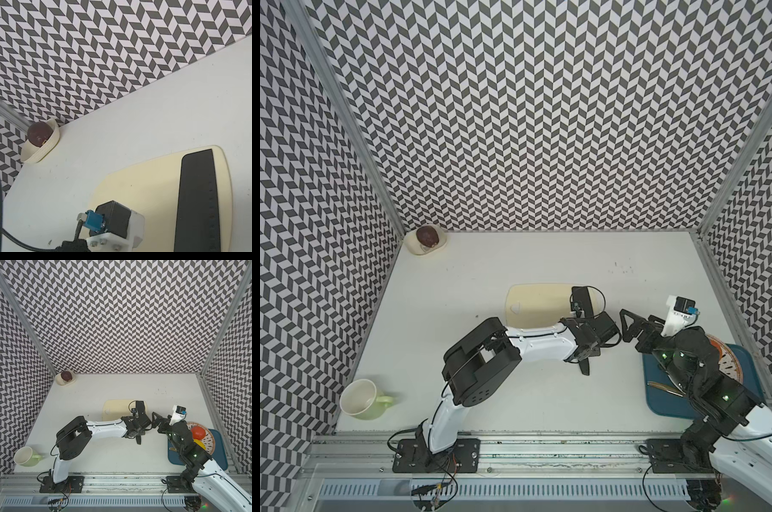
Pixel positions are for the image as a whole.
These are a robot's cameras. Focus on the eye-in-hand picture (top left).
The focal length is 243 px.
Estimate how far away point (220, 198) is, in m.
0.33
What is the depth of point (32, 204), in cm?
58.1
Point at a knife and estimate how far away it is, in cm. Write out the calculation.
Pixel: (198, 209)
Endpoints: (176, 222), (219, 222)
Size in the image = 219 − 176 = 43 px
Physical size ≈ 5.8 cm
Distance = focal length × physical size / size in the image = 243 × 5.8 / 43 = 32.8 cm
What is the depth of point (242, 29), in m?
0.53
